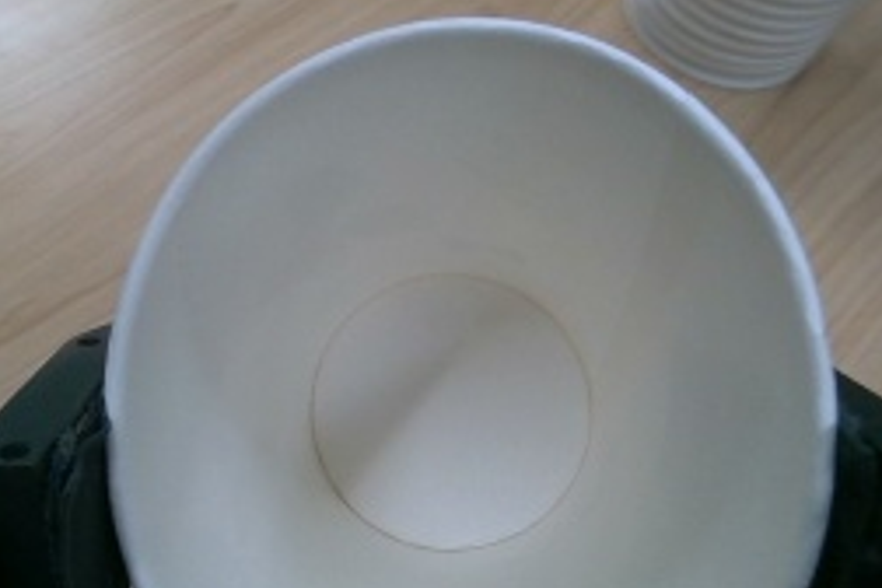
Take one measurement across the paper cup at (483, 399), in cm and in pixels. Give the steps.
Real size ~ 7.3 cm
Opposite edges: (110, 399), (831, 399)
Apparent size = 831 - 110 = 721 px
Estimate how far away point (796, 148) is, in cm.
26.7
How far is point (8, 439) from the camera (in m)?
0.07
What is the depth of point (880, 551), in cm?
6.9
